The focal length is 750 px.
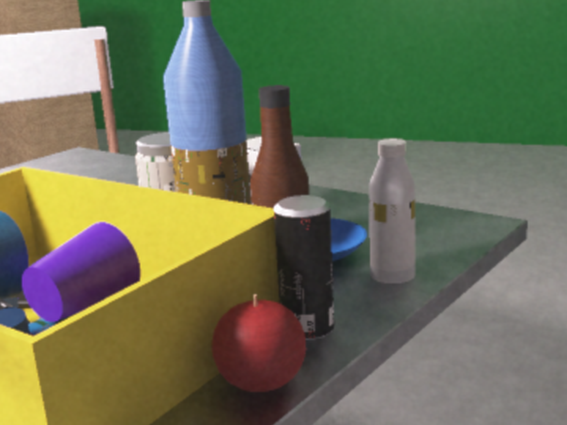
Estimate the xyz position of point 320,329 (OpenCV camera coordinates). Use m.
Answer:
(0.036, 0.113, 0.717)

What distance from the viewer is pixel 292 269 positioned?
697 mm

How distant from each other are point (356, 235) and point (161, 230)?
0.254 meters

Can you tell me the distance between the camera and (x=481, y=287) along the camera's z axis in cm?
231.7

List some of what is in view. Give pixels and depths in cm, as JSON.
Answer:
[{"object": "cup", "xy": [81, 273], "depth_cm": 67.2}, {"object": "bottle", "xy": [207, 112], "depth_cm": 81.4}]

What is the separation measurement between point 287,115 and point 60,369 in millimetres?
337

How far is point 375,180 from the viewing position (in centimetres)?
81.3

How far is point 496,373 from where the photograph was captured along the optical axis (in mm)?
1845

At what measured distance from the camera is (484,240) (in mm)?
946

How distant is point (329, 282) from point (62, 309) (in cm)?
24.7

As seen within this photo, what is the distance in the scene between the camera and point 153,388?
603 mm

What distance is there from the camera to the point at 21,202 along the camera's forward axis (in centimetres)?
94.1

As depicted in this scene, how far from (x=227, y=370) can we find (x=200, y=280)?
0.079m

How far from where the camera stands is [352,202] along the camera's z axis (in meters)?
1.117

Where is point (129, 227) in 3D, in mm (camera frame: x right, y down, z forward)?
(-175, 17, 852)
